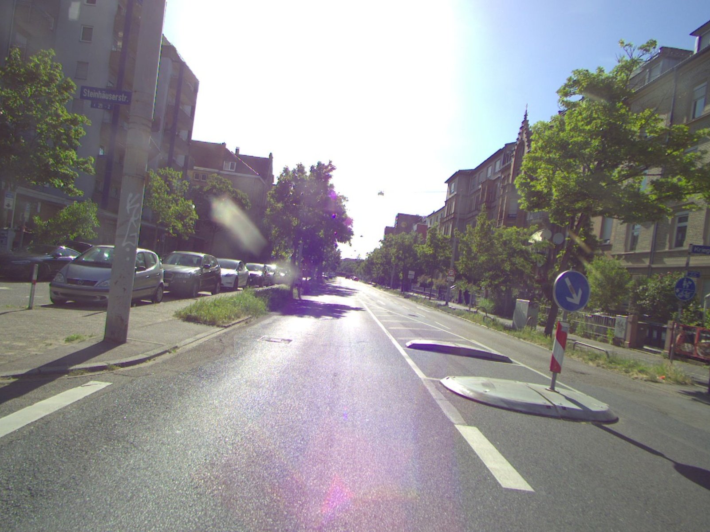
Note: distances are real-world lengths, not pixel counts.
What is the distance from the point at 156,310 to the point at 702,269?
26.3 m

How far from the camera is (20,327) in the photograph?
22.7 ft

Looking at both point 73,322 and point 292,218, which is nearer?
point 73,322

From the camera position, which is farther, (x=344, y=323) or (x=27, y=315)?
(x=344, y=323)

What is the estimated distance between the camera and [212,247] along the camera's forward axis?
51.6 m

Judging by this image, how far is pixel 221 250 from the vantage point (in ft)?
202

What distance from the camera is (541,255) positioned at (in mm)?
37289

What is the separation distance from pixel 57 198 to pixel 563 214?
1153 inches

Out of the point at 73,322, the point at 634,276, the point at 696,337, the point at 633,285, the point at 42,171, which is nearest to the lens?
the point at 73,322

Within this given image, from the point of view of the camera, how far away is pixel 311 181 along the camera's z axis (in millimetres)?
27943

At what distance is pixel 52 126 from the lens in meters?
20.1

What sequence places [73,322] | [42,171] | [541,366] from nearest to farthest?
[73,322], [541,366], [42,171]

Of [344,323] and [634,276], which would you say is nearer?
[344,323]

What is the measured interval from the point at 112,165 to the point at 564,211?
3257 centimetres

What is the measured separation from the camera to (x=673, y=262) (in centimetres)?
2571

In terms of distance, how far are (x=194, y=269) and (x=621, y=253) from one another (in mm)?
27664

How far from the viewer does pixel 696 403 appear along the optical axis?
879 cm

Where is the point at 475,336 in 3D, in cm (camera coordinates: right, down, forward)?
(430, 245, 1593)

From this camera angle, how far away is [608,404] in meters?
7.28

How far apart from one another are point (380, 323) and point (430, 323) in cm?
374

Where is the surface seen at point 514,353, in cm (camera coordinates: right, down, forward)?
(447, 239, 1249)

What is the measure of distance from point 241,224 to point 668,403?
47.2 m

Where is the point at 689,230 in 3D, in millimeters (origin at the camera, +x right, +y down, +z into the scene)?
(18227, -1823, 24844)
